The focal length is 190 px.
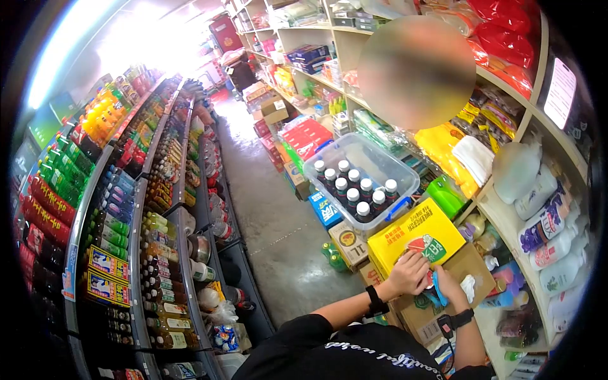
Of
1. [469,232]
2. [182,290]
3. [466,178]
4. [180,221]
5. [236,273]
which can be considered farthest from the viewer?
[236,273]

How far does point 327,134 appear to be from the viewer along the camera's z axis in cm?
107.9

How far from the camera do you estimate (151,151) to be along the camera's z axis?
0.937 m

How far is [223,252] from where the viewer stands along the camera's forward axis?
1.519 meters

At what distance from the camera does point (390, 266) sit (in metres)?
0.485

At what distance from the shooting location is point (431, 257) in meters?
0.455

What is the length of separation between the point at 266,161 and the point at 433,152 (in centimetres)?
186.8

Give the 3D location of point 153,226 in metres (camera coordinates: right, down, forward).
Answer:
(-0.795, 0.191, 0.766)

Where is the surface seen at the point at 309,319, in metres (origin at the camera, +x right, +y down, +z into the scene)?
(0.007, 0.320, 0.404)

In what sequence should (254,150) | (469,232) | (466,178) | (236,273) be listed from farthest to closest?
1. (254,150)
2. (236,273)
3. (469,232)
4. (466,178)

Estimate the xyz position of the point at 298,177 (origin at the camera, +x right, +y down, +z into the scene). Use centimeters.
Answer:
(-4.8, -7.2, 118.6)

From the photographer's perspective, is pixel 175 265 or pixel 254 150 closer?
pixel 175 265

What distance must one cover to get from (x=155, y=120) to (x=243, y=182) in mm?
1183

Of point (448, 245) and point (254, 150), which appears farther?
point (254, 150)

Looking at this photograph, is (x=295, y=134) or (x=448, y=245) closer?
(x=448, y=245)

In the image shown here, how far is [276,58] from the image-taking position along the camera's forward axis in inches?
55.62

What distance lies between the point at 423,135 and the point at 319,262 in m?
1.233

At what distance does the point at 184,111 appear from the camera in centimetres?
180.9

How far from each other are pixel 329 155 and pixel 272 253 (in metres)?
1.130

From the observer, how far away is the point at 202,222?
1327 mm

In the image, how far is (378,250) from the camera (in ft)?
1.728

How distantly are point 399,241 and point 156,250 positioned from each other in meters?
1.023

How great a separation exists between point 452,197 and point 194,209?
1699mm
